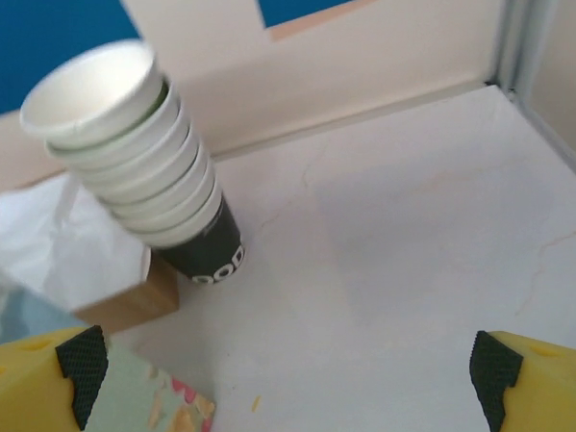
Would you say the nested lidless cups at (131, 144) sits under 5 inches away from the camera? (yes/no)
No
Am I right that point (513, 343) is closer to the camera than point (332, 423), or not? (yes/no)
Yes
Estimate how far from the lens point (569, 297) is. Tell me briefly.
Roughly 11.1 inches.
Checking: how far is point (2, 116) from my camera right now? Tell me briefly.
Roughly 16.9 inches.
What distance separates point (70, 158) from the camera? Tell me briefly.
Point (70, 158) sits about 8.7 inches away.
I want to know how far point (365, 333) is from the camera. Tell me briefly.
Around 11.9 inches.
